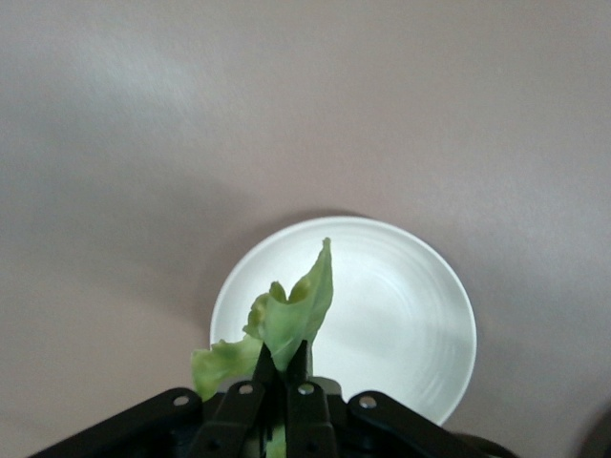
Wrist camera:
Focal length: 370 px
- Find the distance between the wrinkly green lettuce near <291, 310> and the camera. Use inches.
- The depth of the wrinkly green lettuce near <291, 310> is 5.7 in.
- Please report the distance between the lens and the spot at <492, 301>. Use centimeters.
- The depth of the spot at <492, 301> is 29.2 cm.
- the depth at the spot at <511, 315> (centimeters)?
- The spot at <511, 315> sits 29.4 cm from the camera.
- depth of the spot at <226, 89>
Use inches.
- The camera is separated from the spot at <226, 89> by 10.8 in.
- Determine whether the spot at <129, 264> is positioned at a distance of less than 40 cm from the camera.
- yes
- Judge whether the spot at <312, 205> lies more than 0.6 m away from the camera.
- no
